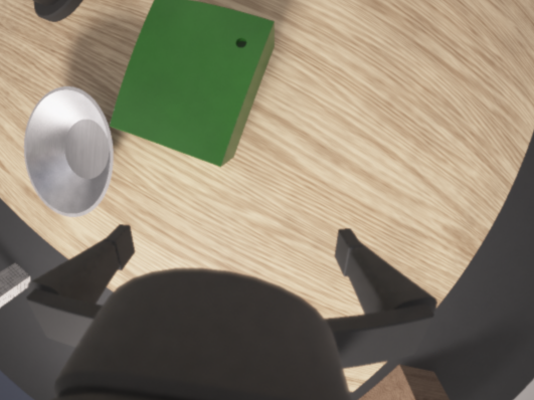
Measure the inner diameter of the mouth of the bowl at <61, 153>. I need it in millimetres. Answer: 124
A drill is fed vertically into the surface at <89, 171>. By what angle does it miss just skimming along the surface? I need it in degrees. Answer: 90
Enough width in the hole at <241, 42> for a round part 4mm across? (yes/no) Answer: Yes
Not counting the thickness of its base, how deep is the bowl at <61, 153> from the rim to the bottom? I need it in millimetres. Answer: 40
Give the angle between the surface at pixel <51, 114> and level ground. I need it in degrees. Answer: 55
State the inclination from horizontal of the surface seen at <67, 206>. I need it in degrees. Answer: 57
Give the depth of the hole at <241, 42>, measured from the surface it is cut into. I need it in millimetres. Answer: 7
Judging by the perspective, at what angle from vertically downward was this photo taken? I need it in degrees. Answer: 15
